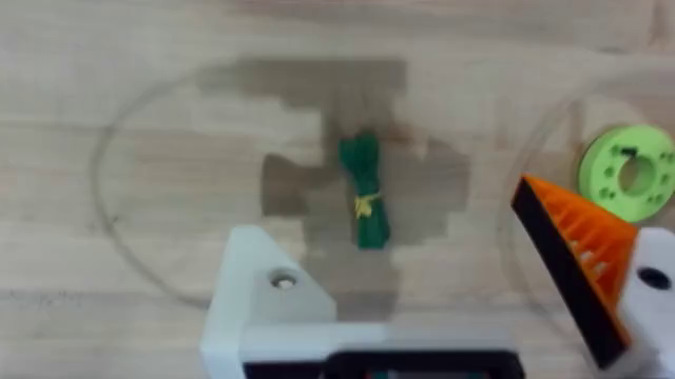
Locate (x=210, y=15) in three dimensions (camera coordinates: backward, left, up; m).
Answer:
(-0.322, 0.104, 0.149)

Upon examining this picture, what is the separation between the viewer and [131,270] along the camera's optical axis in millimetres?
333

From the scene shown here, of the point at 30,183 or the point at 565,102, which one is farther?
the point at 565,102

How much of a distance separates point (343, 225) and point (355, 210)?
0.061 feet

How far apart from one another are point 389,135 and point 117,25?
0.810 feet

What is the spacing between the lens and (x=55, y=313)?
1.078ft

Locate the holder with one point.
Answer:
[268,295]

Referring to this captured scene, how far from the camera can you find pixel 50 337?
329 millimetres

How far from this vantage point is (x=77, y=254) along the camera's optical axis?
12.90 inches

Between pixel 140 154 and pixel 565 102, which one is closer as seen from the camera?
pixel 140 154

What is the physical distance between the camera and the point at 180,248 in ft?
1.103

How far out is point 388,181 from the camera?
1.153ft

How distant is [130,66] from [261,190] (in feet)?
0.488

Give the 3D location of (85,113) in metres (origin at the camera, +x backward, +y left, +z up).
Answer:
(-0.322, 0.208, 0.067)

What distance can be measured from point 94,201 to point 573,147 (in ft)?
1.434

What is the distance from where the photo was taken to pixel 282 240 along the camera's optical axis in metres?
0.346

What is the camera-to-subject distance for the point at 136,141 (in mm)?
326
